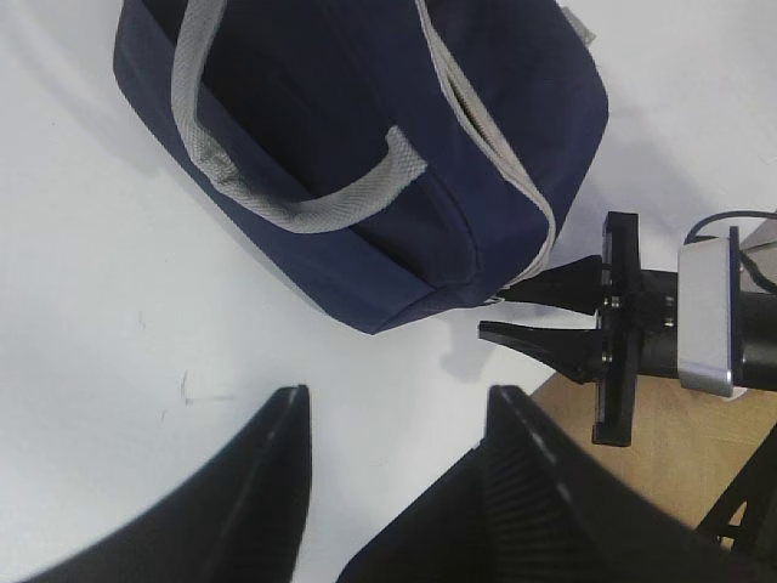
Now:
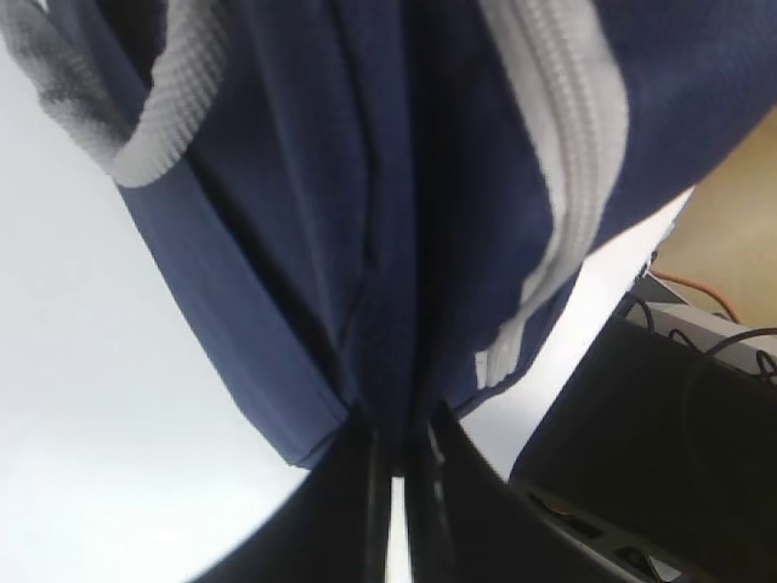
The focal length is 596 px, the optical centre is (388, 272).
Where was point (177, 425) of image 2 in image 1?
[96, 452]
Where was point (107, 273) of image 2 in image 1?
[87, 316]
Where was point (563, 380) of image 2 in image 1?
[408, 503]
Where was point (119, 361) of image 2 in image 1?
[70, 387]
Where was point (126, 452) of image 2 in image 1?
[47, 462]
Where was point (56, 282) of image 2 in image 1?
[45, 310]
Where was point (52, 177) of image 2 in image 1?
[74, 232]
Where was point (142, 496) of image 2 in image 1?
[46, 502]
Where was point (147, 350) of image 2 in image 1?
[95, 385]
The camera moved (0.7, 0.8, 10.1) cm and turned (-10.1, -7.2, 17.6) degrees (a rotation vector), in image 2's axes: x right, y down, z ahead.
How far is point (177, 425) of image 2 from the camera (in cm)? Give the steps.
Same point in image 1: (96, 452)
Lens distortion: small
Corrected for the turn = (96, 452) rotated by (10.1, 7.2, -17.6) degrees = (239, 399)
Shift in x = 239 - 177 = 62 px
Pixels from centre = 239 - 388 = -149 px
Depth = (focal length · move right - pixels from centre · move ahead) / shift = (596 · 0.7 - (-149) · 10.1) / 62 = (417.2 - (-1504.9)) / 62 = 1922.1 / 62 = 31.0 cm
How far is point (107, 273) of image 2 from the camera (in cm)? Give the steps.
Same point in image 1: (87, 316)
Lens distortion: small
Corrected for the turn = (87, 316) rotated by (10.1, 7.2, -17.6) degrees = (187, 285)
Shift in x = 187 - 107 = 80 px
Pixels from centre = 187 - 388 = -201 px
Depth = (focal length · move right - pixels from centre · move ahead) / shift = (596 · 0.7 - (-201) · 10.1) / 80 = (417.2 - (-2030.1)) / 80 = 2447.3 / 80 = 30.6 cm
